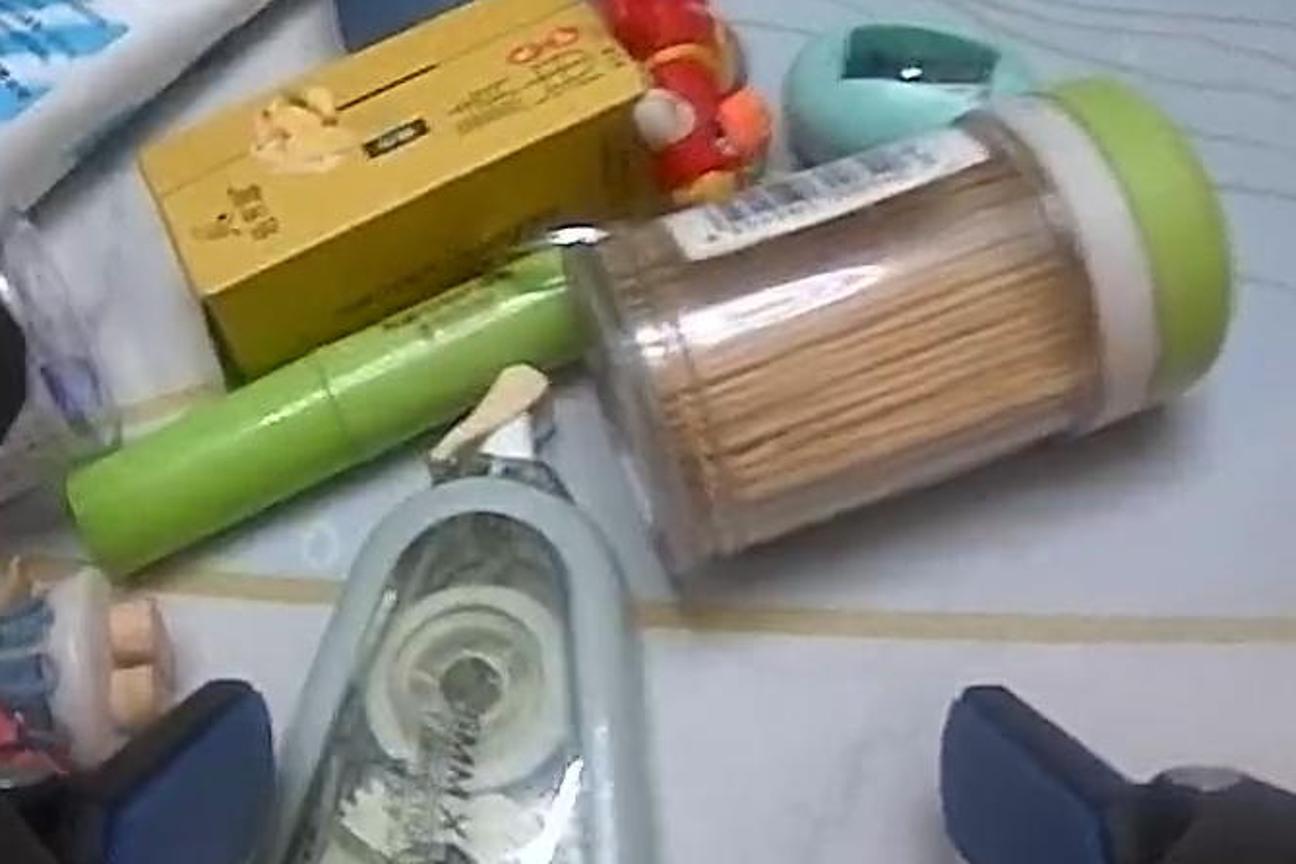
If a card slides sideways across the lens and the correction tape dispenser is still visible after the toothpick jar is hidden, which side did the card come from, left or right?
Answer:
Right.
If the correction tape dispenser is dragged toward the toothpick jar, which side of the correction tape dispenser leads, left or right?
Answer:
Right.
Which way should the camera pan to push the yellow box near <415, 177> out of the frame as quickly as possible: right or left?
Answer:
Right.
